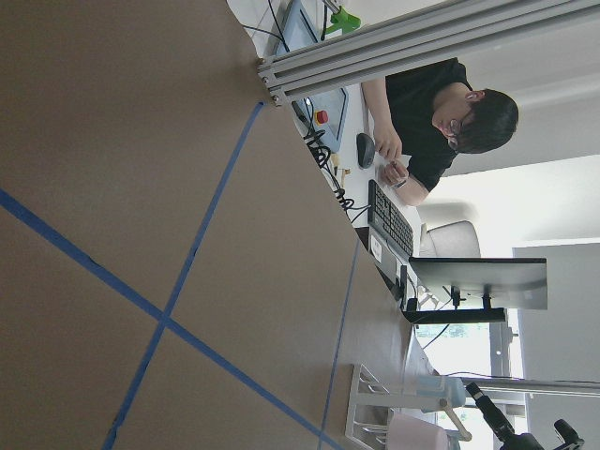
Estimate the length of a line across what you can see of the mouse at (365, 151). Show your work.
Physical size ≈ 9.8 cm
Opposite edges: (365, 134), (365, 168)
Size in the image = 168 − 134 = 34 px
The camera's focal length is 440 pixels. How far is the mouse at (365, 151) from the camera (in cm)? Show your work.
Distance from the camera = focal length × physical size / size in the image = 440 × 9.8 / 34 = 126.8 cm
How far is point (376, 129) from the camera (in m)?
1.337
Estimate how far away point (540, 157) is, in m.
2.199
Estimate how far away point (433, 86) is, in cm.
151.4
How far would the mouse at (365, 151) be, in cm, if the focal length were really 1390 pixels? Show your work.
Distance from the camera = focal length × physical size / size in the image = 1390 × 9.8 / 34 = 400.6 cm
